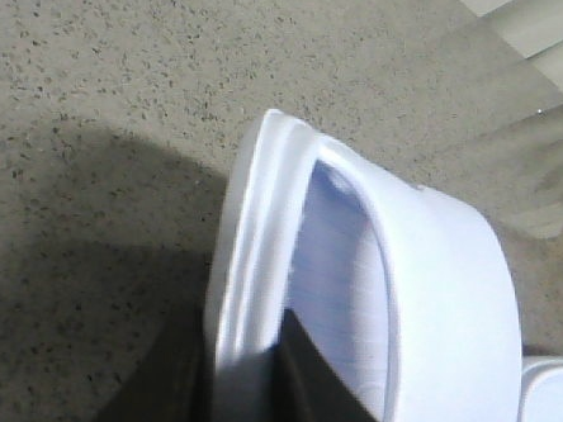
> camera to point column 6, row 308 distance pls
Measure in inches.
About 6.7 in from the camera.
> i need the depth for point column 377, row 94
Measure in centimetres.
About 40.2 cm from the camera.
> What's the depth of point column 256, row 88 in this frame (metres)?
Somewhere near 0.298 m.
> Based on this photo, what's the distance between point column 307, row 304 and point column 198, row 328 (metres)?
That's roughly 0.054 m.
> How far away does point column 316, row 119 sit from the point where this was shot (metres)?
The camera is 0.333 m from point column 316, row 119.
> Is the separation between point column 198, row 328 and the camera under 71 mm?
No.
